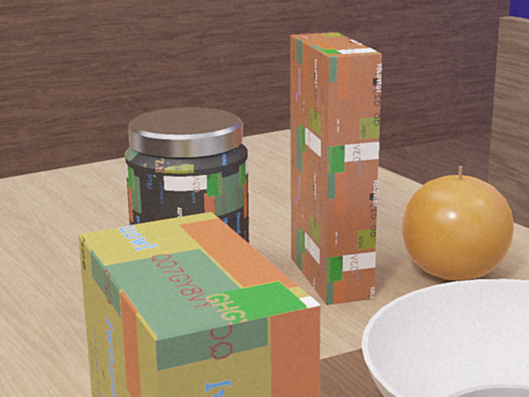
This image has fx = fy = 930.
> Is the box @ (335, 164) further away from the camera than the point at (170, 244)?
Yes
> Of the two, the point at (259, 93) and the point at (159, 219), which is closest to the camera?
The point at (159, 219)
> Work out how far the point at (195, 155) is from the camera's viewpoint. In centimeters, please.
54.9 cm
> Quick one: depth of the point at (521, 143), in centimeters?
127.2 cm
